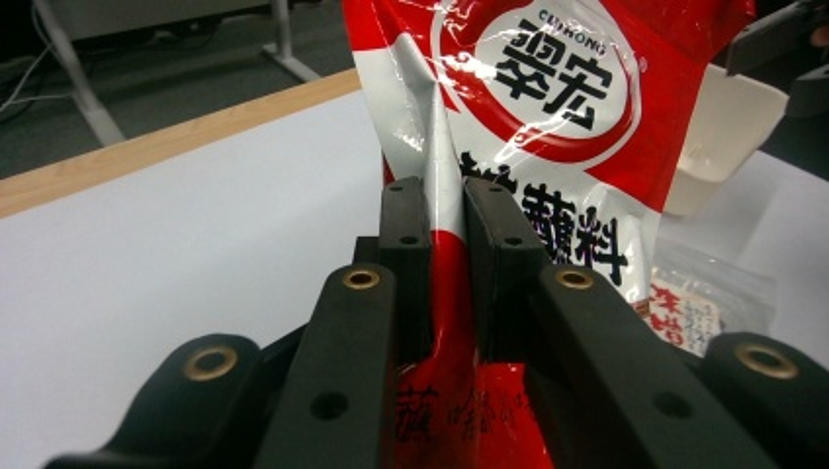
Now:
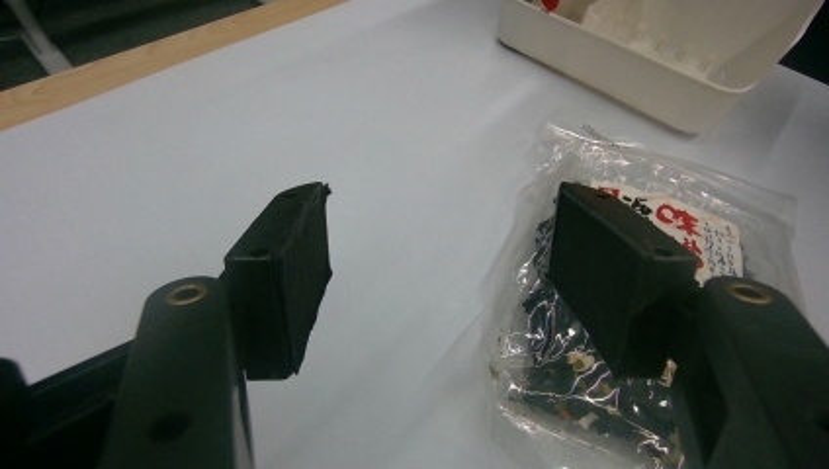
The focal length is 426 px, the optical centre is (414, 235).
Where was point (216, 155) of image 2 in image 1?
[246, 223]
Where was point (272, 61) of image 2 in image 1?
[300, 139]
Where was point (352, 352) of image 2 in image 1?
hidden
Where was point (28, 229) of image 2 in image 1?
[82, 285]
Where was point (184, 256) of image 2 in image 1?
[214, 315]
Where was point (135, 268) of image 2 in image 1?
[171, 324]
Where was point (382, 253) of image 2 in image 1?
hidden
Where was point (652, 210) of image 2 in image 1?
hidden
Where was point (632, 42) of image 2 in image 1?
hidden
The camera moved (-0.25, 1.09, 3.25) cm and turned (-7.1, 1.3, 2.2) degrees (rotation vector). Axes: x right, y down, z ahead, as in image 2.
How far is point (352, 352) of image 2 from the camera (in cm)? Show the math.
Match in image 1: hidden, so can't triangulate
Depth by eye: about 22.0 cm
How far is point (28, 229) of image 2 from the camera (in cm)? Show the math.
Match in image 1: (82, 285)
Lens distortion: small
With the camera's turn undone = (82, 285) rotated by (7.1, -1.3, -2.2) degrees = (70, 245)
Parallax in x = 70 - 28 = 42 px
Pixels from centre = 70 - 414 = -344 px
Depth = (focal length * move right - pixels from centre * move ahead) / parallax = (426 * (-0.25) - (-344) * 3.25) / 42 = (-106.5 - (-1118)) / 42 = 1011.5 / 42 = 24.1 cm
